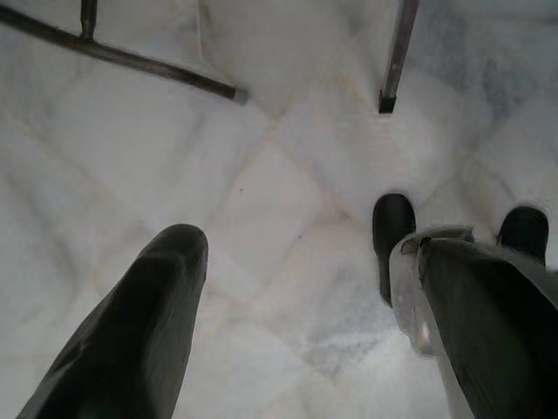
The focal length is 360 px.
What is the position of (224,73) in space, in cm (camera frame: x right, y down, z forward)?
(-10.2, -23.2, 59.9)

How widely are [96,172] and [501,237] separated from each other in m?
0.712

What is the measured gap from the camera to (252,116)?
0.604 metres

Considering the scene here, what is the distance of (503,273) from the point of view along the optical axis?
0.072 m

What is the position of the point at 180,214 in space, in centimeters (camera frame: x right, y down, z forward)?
(-18.7, 0.6, 63.2)

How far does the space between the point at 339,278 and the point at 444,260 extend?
0.540 m

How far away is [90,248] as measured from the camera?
65.2 cm

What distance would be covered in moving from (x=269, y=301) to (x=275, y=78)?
38.6 centimetres

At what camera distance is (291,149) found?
60.6 centimetres

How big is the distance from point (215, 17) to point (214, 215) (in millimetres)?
335

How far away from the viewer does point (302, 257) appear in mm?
619

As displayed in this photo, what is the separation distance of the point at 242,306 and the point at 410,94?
463 mm

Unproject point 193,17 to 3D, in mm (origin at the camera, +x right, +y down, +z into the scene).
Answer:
(-153, -327, 593)

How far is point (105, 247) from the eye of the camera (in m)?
0.650

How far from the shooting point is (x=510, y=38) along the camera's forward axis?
56.8cm

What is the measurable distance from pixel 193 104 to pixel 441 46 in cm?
42.1

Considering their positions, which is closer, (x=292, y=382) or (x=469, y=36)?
(x=469, y=36)

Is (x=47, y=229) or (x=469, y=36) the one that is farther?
(x=47, y=229)

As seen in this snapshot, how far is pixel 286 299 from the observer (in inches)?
24.70

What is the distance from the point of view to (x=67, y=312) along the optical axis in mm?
669
